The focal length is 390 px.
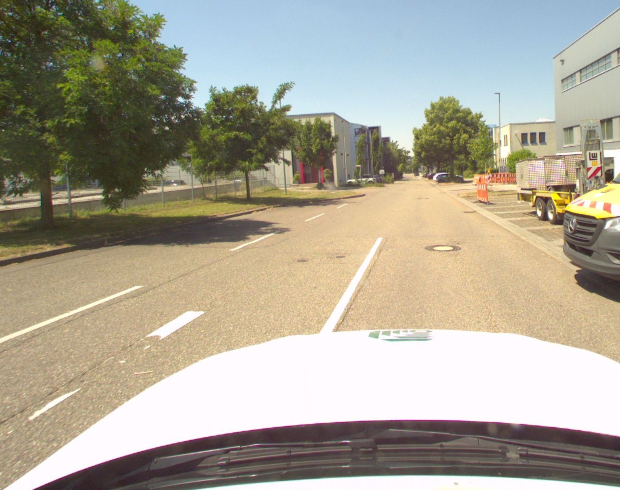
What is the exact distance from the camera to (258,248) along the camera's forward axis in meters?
9.77

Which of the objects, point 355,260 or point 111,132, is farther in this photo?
point 111,132

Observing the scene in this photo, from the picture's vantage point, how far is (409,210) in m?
17.6

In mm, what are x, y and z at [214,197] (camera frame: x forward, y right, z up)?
(24684, -5333, 2870)

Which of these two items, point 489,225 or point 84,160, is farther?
point 489,225

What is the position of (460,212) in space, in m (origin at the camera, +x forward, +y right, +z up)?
(15.85, 6.37, 1.27)

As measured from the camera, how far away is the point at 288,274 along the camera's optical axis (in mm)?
6914

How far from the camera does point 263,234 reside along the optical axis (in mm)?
11938

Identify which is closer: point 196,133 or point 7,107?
point 7,107

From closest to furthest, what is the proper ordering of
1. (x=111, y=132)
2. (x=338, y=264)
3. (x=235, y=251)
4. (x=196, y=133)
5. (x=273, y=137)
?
(x=338, y=264) → (x=235, y=251) → (x=111, y=132) → (x=196, y=133) → (x=273, y=137)

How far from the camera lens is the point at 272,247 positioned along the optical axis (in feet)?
32.1

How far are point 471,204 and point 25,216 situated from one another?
17643 millimetres

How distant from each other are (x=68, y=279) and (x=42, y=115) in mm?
7043

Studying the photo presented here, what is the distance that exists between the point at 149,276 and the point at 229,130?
60.9ft

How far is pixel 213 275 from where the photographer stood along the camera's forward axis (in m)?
7.15

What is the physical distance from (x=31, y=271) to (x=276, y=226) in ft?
21.8

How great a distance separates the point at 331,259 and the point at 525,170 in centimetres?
877

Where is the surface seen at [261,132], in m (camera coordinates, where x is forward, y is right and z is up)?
(22.89, -2.64, 6.36)

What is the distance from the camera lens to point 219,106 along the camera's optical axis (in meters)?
23.0

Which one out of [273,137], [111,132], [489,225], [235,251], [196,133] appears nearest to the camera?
[235,251]

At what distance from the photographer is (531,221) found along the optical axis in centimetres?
1146

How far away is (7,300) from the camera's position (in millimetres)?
6420

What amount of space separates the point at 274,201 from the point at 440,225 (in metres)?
14.4
